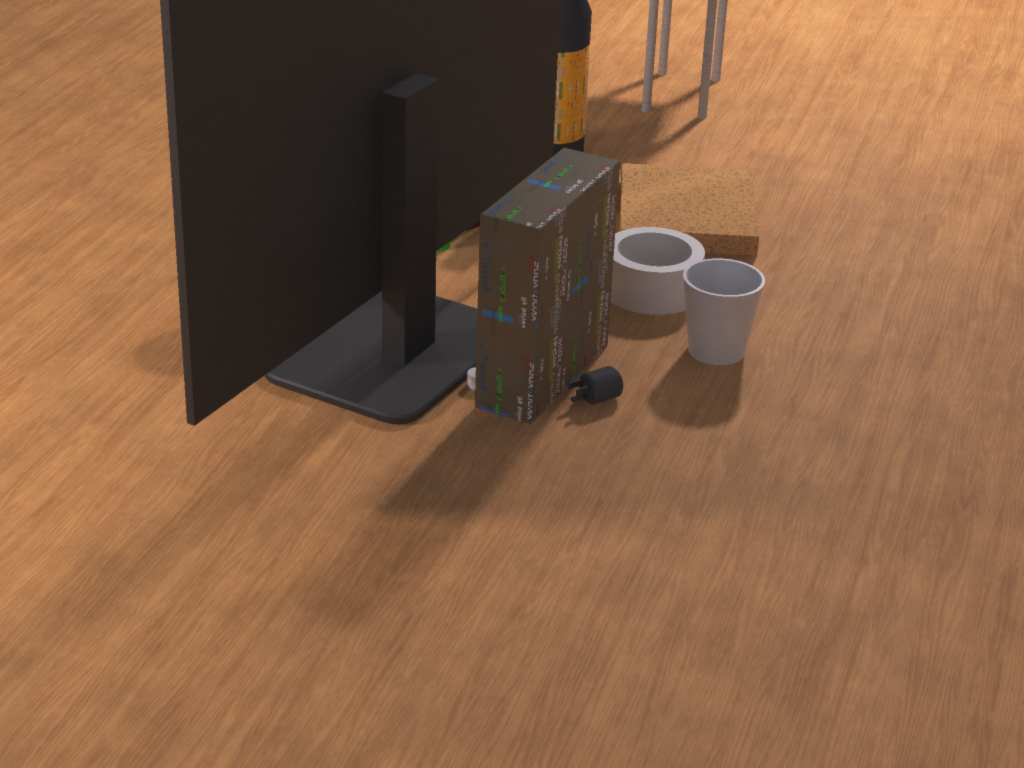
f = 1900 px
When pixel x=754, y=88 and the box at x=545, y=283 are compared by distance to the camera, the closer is the box at x=545, y=283.
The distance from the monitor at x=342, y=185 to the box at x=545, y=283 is 0.20 meters.
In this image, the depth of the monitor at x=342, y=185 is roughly 1.65 meters.
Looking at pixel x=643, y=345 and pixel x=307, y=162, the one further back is pixel x=643, y=345.
